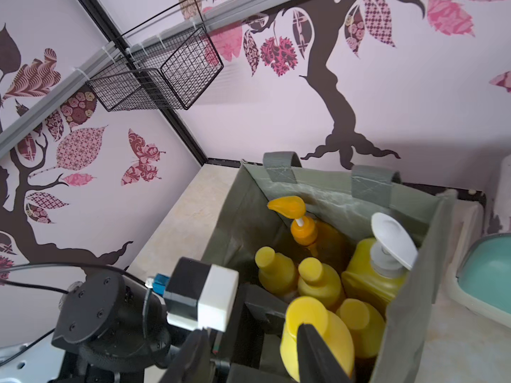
Q1. Does the left side of the frame lie nearer to the yellow pump bottle at pixel column 374, row 272 than the right side does?
(A) yes (B) no
A1. B

Q2. Moving sideways, through which edge could the yellow pump bottle at pixel column 374, row 272 leave the frame only after the longer trip: left or right?
(A) left (B) right
A2. A

